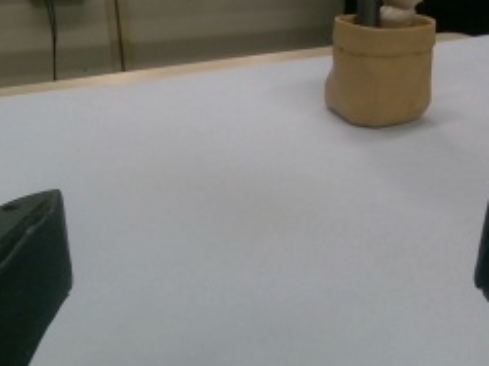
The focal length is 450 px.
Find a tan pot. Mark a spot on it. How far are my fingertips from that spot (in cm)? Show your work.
Where the fingertips would meet: pixel (266, 208), depth ≈ 11.4 cm
Tan pot: pixel (377, 85), depth ≈ 33.6 cm
Ahead = object depth - fingertip depth = 33.6 - 11.4 = 22.2 cm
Right of the fingertips ≈ 10.3 cm
Down from the fingertips ≈ -7.8 cm
Total distance = √(ahead² + right² + down²) = √(22.2² + 10.3² + (-7.8)²) = 25.7 cm
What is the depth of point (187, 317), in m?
0.192
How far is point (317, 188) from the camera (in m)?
0.281
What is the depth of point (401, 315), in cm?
19.5
